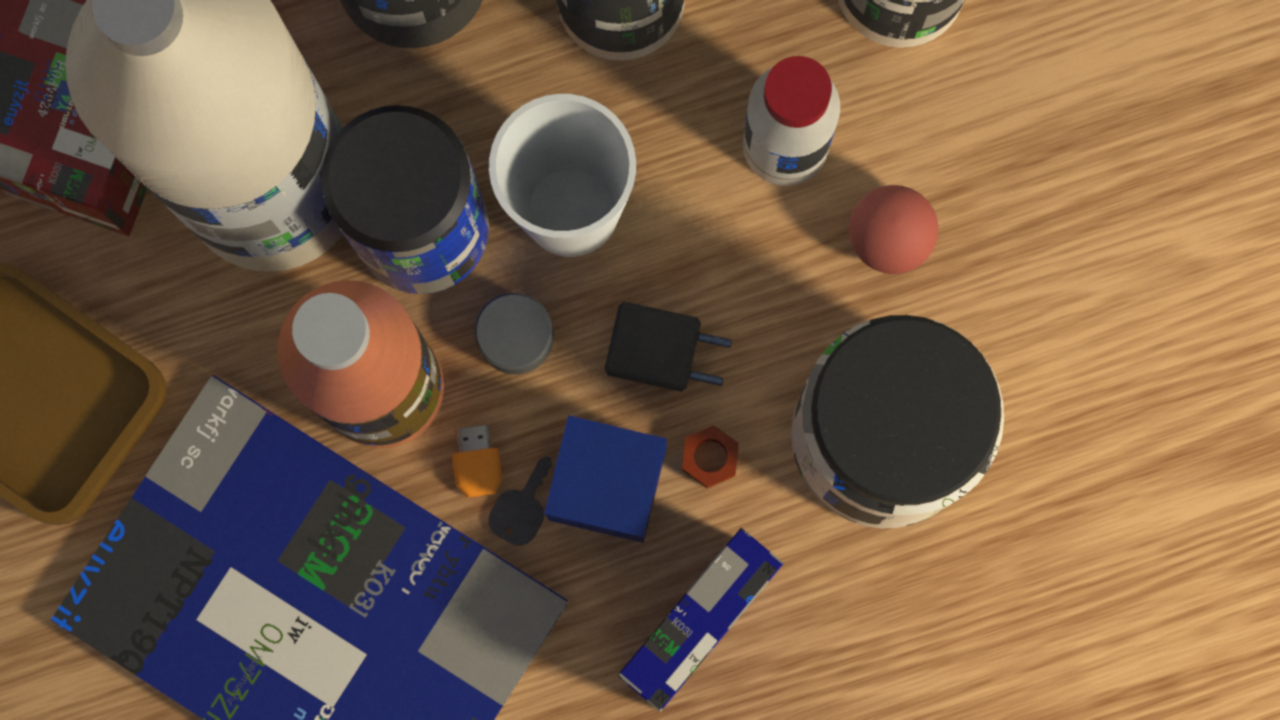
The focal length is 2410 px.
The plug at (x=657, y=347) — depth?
115.5 cm.
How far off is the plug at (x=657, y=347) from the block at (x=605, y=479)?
7.8 cm.
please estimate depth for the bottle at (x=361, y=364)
100.4 cm.
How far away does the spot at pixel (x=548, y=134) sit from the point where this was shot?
112.2 cm.
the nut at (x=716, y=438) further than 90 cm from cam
Yes.
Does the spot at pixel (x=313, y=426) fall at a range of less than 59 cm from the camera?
No.
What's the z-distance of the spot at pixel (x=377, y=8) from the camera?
112.4 cm.
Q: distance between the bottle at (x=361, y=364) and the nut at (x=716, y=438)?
21.4 cm.
